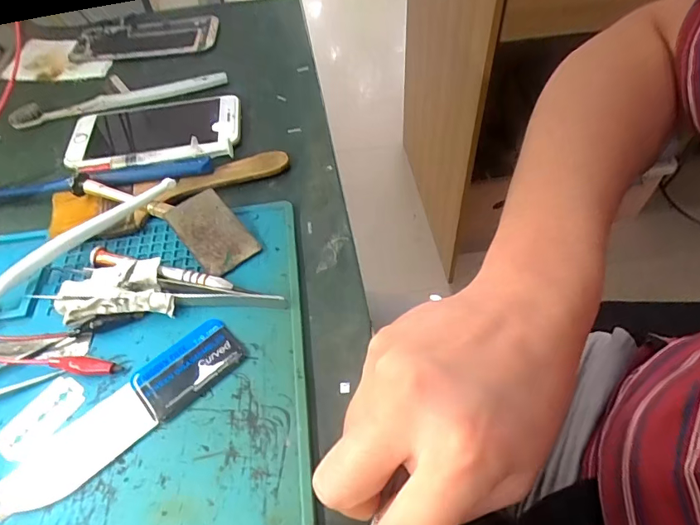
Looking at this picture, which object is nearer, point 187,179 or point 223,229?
point 223,229

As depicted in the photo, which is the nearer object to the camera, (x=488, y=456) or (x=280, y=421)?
(x=488, y=456)

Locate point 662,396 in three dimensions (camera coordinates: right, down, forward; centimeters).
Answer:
(22.5, 9.6, 33.4)

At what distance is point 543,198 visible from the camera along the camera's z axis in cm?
23.7

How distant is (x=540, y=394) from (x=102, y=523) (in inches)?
7.64

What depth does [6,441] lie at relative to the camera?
0.23m

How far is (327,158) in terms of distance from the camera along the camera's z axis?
1.129 ft

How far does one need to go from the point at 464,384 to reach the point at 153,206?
23.7 cm

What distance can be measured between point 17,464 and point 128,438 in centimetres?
5.2

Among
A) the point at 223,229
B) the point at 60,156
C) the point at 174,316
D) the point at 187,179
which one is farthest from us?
the point at 60,156

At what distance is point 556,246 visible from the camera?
21.8cm

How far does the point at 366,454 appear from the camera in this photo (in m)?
0.17

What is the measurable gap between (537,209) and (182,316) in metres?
0.20

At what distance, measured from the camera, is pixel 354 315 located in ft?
0.85

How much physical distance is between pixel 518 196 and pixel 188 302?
193 mm

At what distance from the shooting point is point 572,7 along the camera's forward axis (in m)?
0.71

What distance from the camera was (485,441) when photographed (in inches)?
6.08

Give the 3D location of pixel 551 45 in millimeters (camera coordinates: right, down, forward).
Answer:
(372, -400, 856)

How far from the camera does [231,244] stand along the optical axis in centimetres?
29.3

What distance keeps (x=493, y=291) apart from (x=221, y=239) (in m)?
0.17

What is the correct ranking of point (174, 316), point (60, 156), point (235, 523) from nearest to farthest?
point (235, 523)
point (174, 316)
point (60, 156)

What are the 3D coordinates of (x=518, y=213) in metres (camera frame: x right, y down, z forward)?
(0.087, -0.026, 0.240)

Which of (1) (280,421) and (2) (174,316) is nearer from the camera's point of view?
(1) (280,421)
